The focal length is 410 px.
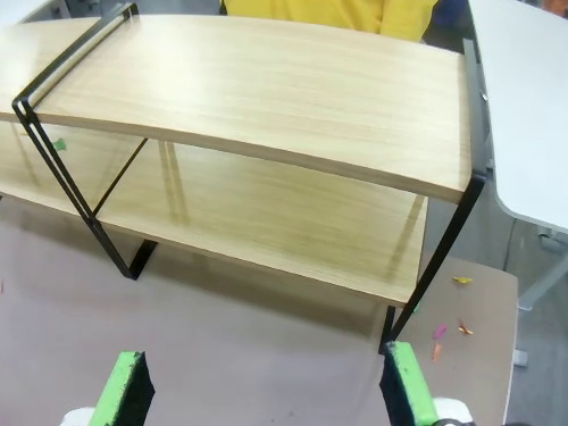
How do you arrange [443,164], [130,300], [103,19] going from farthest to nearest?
[130,300]
[103,19]
[443,164]

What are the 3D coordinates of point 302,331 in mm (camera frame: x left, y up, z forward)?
(-28, -168, 571)

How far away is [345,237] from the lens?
47.2 centimetres

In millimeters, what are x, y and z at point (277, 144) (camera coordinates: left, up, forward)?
(4, 52, 309)

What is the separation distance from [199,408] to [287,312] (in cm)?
18.7

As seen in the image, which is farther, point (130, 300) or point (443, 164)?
point (130, 300)

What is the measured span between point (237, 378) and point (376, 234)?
0.269 meters

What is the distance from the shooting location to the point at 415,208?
0.498m

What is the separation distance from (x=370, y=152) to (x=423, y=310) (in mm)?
373

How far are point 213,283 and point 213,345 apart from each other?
0.333 ft

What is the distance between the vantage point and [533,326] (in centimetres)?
126.4

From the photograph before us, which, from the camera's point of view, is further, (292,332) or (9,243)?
(9,243)

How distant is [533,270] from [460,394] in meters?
1.085

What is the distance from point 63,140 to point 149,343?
35.4 centimetres

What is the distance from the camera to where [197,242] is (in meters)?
0.472

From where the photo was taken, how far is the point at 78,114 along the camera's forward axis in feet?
1.118

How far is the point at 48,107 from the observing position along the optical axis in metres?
0.352

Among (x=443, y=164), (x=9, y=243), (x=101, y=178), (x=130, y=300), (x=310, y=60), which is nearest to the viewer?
(x=443, y=164)

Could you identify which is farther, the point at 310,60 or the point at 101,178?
the point at 101,178

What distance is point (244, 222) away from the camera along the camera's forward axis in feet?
1.599

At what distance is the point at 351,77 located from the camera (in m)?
0.361

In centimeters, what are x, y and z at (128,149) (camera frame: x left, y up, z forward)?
(22.7, 9.6, 57.4)

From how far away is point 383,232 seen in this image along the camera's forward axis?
0.477 metres
